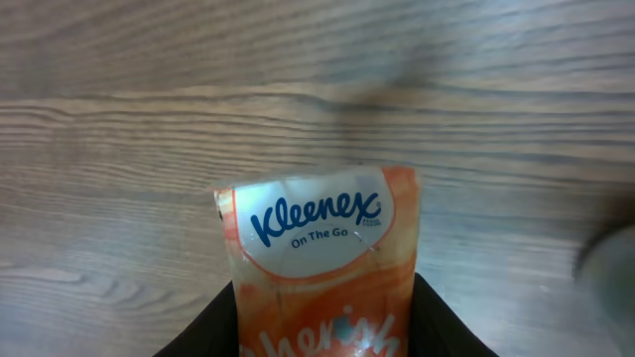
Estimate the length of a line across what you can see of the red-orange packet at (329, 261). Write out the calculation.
True size ~ 4.4 cm
Opposite edges: (230, 261), (415, 261)
Apparent size = 415 - 230 = 185 px
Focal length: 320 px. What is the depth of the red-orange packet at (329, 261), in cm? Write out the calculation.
Distance from the camera = focal length * true size / apparent size = 320 * 4.4 / 185 = 7.6 cm
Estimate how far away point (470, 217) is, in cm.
17.9
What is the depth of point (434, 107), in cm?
16.5
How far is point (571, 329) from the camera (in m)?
0.18
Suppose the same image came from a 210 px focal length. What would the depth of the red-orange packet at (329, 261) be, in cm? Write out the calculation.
Distance from the camera = focal length * true size / apparent size = 210 * 4.4 / 185 = 5.0 cm
